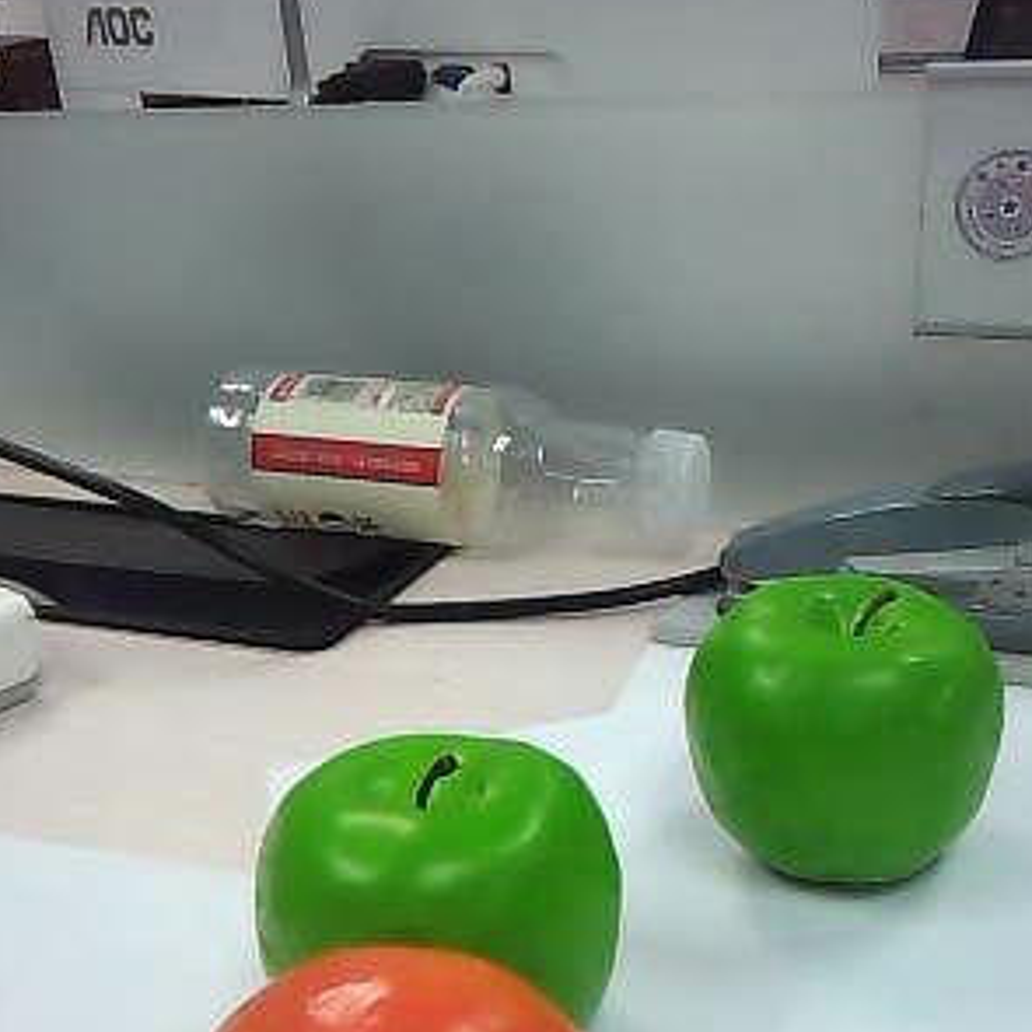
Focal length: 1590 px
Edge to edge, the green apple seen at (844, 690) spans 0.076 m.
